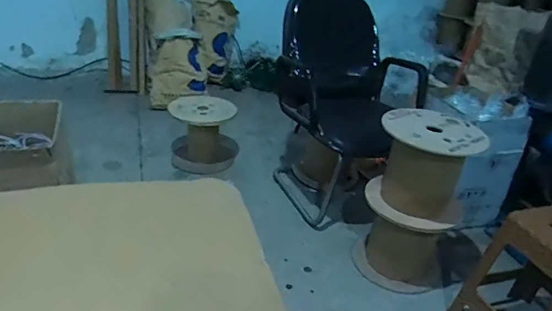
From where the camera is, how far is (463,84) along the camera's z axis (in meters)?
2.160

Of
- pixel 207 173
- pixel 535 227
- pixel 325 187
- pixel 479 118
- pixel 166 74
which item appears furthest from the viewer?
pixel 166 74

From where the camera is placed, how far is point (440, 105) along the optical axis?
5.405 feet

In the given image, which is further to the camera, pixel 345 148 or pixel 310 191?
pixel 310 191

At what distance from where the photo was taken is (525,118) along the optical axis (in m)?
1.793

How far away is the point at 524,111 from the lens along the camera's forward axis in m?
1.765

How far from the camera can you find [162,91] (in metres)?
2.792

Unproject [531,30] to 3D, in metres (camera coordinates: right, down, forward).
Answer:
(0.916, -0.449, 1.515)

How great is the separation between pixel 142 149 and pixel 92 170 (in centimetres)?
33.9

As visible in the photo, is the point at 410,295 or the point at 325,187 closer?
the point at 410,295

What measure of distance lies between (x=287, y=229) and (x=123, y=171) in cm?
97.3

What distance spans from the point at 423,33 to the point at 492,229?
1.226 meters

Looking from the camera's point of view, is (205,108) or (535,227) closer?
(535,227)

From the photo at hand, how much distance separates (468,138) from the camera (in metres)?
1.401

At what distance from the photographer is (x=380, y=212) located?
5.109ft

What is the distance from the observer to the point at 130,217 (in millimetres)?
700

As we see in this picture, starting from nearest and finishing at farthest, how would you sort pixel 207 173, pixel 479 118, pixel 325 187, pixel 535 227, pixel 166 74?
pixel 535 227 → pixel 479 118 → pixel 325 187 → pixel 207 173 → pixel 166 74

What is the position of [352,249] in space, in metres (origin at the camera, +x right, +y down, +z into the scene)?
(0.326, 0.398, 1.794)

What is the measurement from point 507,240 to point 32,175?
1.352 metres

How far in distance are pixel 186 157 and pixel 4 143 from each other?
101.4 centimetres

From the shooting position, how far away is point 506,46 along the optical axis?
1.690 m

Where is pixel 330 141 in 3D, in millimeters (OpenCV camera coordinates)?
(219, -57, 1711)

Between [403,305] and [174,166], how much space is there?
135.1cm
